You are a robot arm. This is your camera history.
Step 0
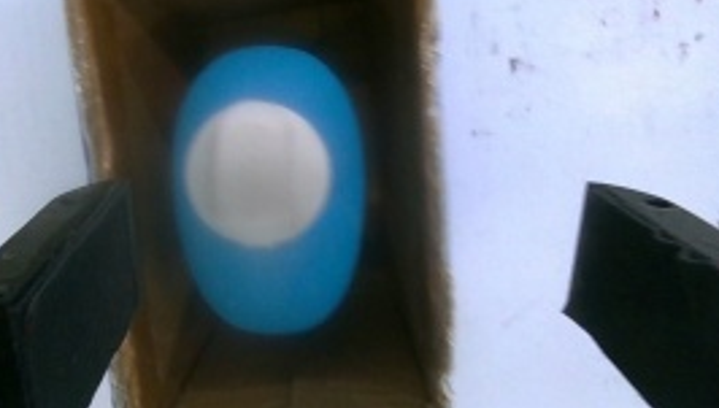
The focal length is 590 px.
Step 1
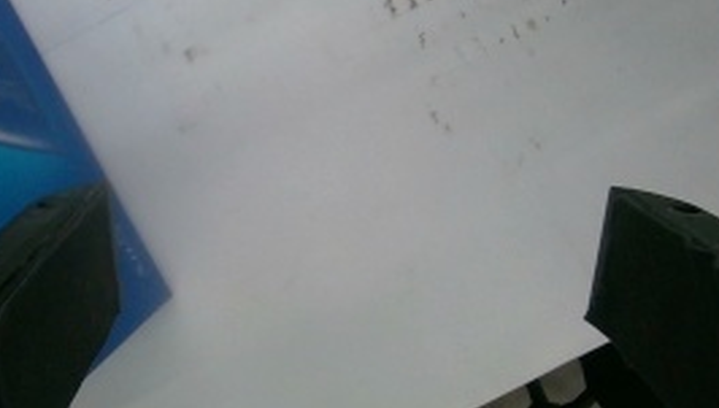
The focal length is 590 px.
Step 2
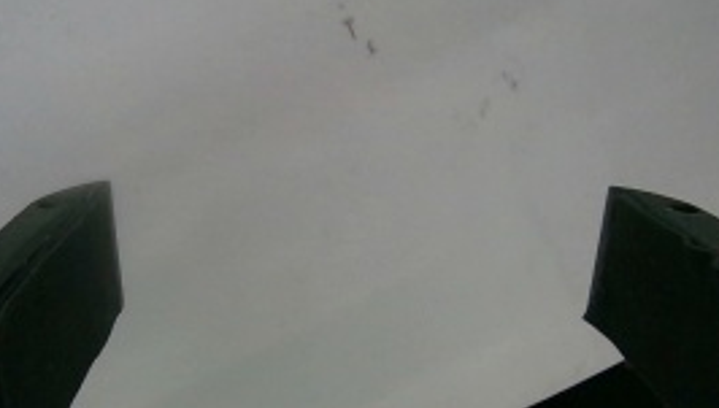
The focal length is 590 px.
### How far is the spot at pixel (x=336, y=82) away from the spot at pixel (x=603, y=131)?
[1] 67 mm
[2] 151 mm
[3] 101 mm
3

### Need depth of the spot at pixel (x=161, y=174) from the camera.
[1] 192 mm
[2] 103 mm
1

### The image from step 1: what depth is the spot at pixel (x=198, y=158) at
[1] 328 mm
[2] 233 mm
1

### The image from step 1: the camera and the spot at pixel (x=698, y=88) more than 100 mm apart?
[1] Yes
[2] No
1

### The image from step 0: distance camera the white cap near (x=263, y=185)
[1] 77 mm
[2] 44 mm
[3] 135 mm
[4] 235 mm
3

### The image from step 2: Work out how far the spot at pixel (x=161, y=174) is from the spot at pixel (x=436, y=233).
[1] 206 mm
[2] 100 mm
2

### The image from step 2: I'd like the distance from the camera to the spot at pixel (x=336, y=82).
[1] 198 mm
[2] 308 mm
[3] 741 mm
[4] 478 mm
1

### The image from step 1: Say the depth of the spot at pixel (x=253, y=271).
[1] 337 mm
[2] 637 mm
1

